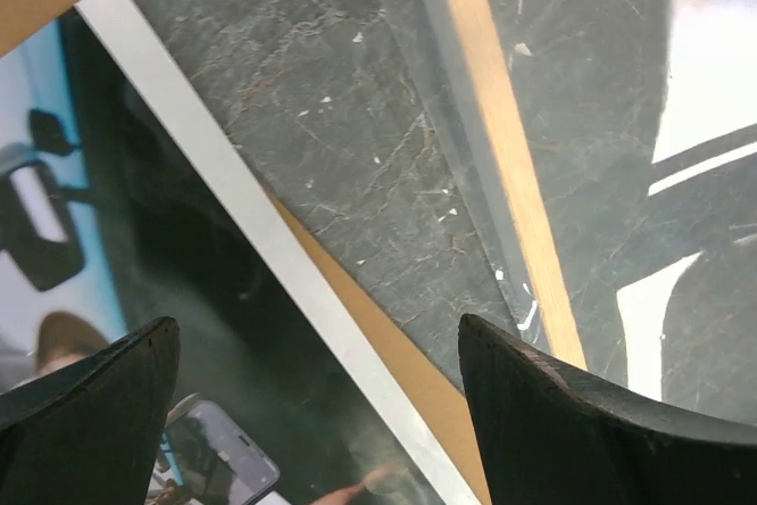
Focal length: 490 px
Tell me the along-axis distance from the gripper's tips to the white strip at 111,15.
(a) 9.8 centimetres (b) 1.8 centimetres (c) 5.6 centimetres (d) 3.2 centimetres
=> a
Where does the white strip at 111,15 sit laterally compared with the fingertips?
(a) right by 7.2 centimetres (b) left by 7.2 centimetres
=> b
